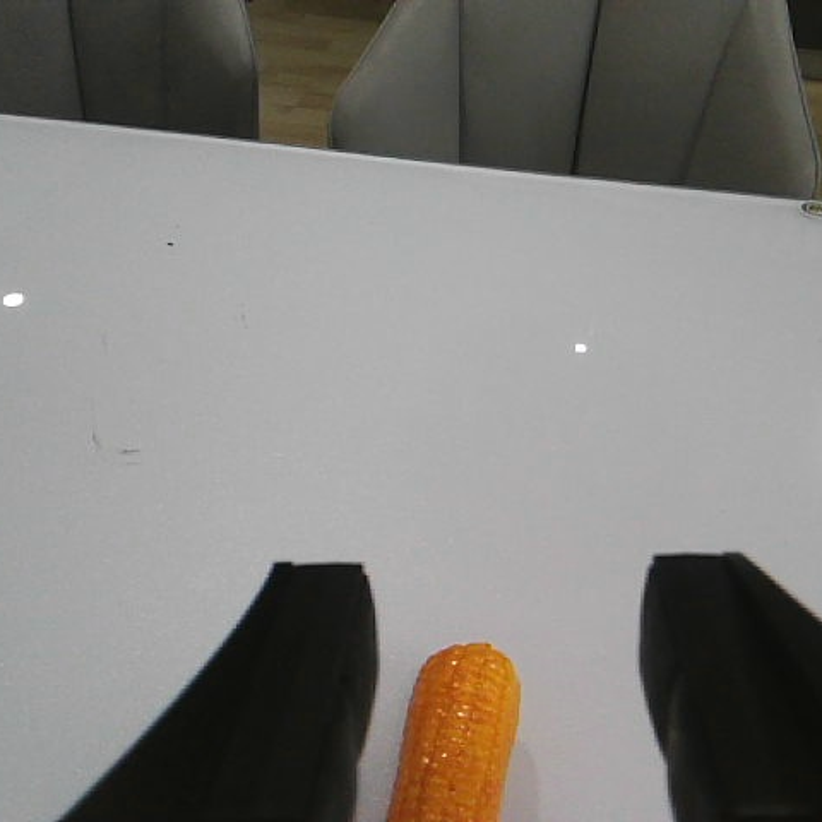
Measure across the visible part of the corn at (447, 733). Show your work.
Physical size ≈ 4.3 cm
Opposite edges: (404, 725), (514, 747)
Size in pixels = √((514 - 404)² + (747 - 725)²) = 112 px
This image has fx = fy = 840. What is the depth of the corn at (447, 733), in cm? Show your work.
Depth = focal length × physical size / size in pixels = 840 × 4.3 / 112 = 32.2 cm
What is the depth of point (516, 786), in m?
0.35
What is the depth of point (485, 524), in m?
0.45
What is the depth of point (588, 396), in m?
0.54
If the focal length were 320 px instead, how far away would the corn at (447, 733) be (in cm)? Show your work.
Depth = focal length × physical size / size in pixels = 320 × 4.3 / 112 = 12.3 cm
